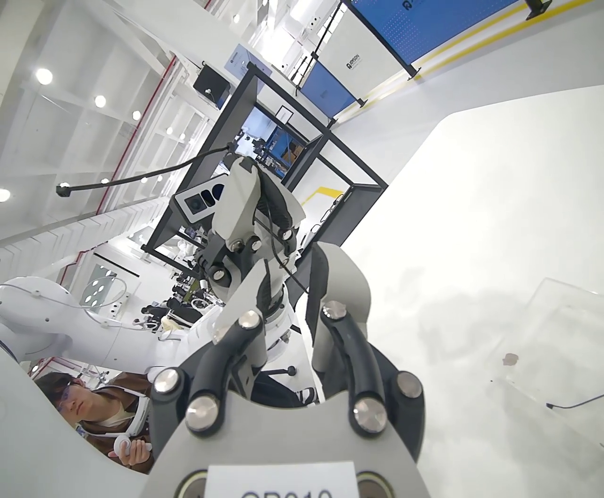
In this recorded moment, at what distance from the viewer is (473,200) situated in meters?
0.334

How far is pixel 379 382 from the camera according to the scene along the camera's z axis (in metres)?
0.063

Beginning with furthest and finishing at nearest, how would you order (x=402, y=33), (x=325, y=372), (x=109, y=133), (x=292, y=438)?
1. (x=109, y=133)
2. (x=402, y=33)
3. (x=325, y=372)
4. (x=292, y=438)

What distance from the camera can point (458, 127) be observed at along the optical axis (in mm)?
458

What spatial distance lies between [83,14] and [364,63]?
3.178m

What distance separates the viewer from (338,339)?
0.076 m

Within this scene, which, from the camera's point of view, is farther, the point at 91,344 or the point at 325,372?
the point at 91,344

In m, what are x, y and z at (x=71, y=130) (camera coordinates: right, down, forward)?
(-2.870, -1.422, 2.692)

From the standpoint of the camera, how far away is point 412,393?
64 mm

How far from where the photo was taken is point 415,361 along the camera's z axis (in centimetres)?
28.0

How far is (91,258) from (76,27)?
3320 millimetres

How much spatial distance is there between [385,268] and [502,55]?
202.0 centimetres

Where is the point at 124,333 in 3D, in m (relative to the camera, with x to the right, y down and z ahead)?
(-0.310, 0.165, 0.399)

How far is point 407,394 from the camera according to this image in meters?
0.063

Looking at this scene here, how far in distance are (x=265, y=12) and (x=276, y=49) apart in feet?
2.254

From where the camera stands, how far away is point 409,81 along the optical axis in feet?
8.309

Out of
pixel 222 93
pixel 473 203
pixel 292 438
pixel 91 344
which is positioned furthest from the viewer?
pixel 222 93

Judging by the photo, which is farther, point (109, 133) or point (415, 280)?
point (109, 133)

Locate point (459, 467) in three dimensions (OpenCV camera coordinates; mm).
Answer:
(148, 206, 186)

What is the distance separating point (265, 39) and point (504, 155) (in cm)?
559.3

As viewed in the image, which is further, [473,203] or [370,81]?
[370,81]

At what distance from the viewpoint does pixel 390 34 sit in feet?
7.306

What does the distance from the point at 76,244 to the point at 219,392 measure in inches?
181.03
